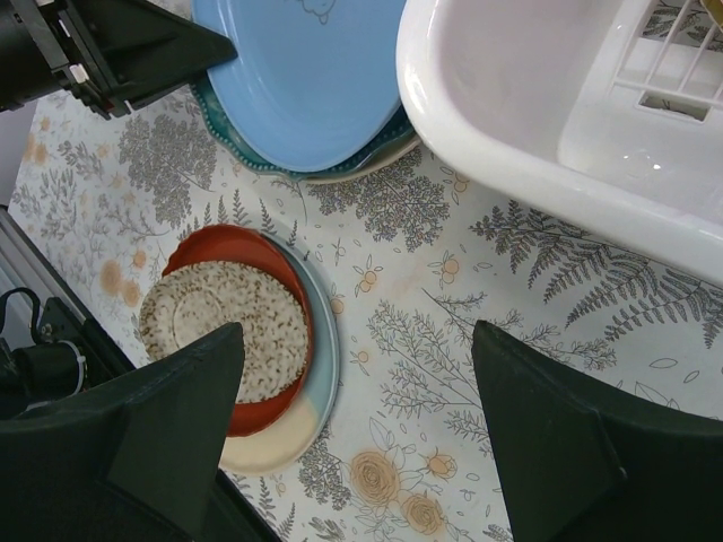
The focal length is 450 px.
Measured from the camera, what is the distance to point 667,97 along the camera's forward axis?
0.695 feet

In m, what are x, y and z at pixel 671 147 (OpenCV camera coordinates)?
(0.149, -0.062, 0.211)

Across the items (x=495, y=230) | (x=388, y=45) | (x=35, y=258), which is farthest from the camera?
(x=35, y=258)

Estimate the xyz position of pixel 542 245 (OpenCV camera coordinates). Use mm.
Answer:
(108, -18, 264)

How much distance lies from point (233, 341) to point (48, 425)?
7.2 cm

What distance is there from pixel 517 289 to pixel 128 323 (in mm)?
399

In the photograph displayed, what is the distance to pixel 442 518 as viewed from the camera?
296 mm

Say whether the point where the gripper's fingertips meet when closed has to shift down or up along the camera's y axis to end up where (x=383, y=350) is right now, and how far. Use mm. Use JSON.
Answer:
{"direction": "down", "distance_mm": 34}

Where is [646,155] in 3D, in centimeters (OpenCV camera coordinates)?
(14.0, -5.9, 21.6)

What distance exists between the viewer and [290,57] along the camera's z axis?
26.9 cm

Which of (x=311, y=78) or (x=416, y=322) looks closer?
(x=311, y=78)

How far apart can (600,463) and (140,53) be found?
0.31 m

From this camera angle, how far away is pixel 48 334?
0.54 metres

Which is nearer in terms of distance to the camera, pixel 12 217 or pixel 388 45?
pixel 388 45

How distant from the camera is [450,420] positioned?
0.963 ft

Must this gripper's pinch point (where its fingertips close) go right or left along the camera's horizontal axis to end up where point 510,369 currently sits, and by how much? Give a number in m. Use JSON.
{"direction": "right", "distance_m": 0.039}

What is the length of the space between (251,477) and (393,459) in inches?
5.07

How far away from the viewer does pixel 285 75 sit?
274 mm

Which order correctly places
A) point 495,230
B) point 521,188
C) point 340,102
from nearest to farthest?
point 521,188 → point 340,102 → point 495,230

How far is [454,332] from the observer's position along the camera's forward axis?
292mm

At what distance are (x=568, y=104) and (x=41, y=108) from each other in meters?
0.62

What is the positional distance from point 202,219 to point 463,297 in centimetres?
25.5

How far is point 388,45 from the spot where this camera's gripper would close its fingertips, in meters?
0.15

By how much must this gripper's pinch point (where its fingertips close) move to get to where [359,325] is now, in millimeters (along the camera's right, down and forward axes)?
(0, 17, 178)

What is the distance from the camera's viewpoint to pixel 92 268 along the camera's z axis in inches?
19.80

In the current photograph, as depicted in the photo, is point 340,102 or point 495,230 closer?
point 340,102

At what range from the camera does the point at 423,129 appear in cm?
12.1
